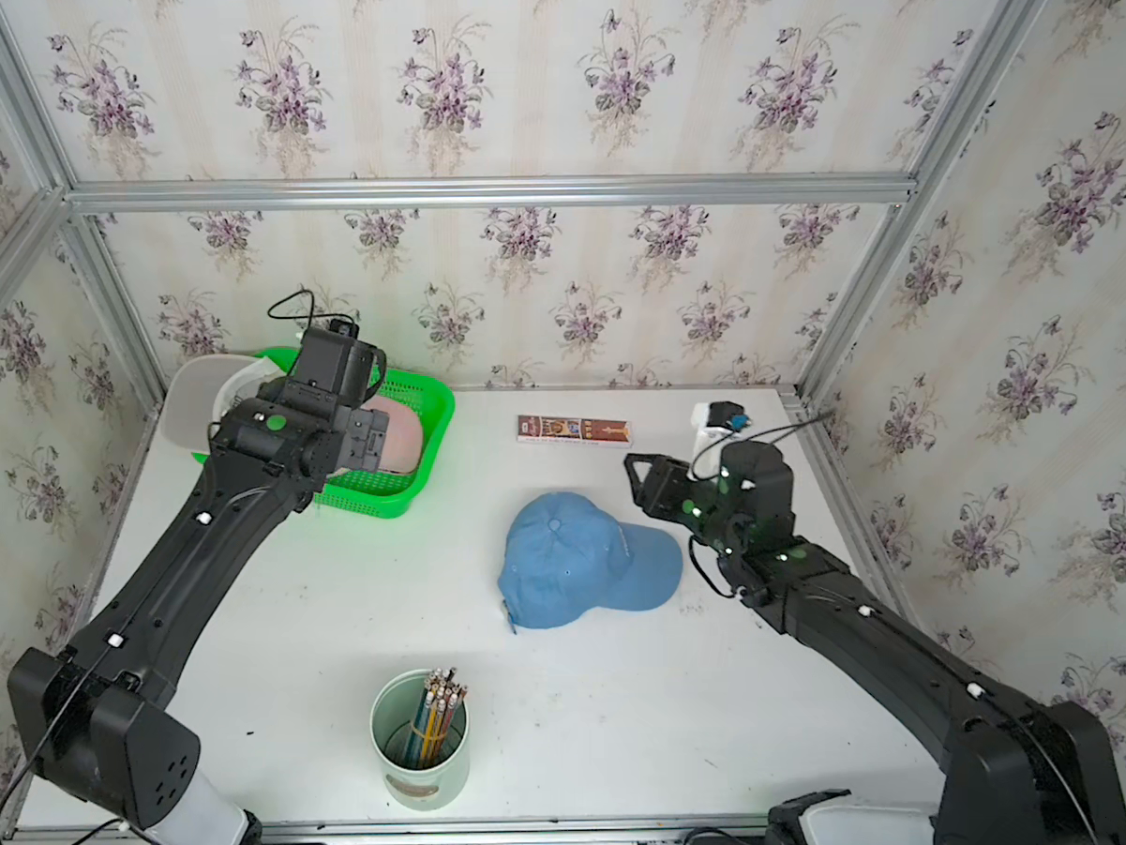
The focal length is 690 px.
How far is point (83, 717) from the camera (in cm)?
40.4
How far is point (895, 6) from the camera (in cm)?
82.0
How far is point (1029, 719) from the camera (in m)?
0.45
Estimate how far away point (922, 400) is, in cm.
101.4
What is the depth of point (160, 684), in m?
0.44
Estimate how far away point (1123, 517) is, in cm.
72.6
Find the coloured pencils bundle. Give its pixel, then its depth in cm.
(444, 692), 69.9 cm
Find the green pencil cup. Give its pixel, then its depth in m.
(428, 789), 0.725 m
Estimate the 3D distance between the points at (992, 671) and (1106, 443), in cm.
32.1
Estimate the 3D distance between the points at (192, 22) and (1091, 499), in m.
1.17
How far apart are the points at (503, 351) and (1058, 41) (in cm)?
79.2
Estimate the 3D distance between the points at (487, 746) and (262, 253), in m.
0.79
